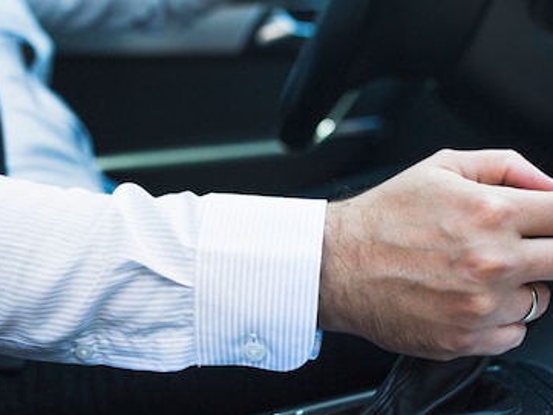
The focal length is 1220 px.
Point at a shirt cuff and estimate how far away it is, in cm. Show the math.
Location: (258, 281)
Edges: (250, 365), (265, 198)
Size in pixels = √((265 − 250)² + (365 − 198)²) = 168 px
True size ≈ 8.4 cm
Distance = focal length × true size / size in pixels = 1220 × 8.4 / 168 = 61.0 cm
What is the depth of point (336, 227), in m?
0.60
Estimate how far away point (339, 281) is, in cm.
60.4
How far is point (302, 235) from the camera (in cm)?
60.2
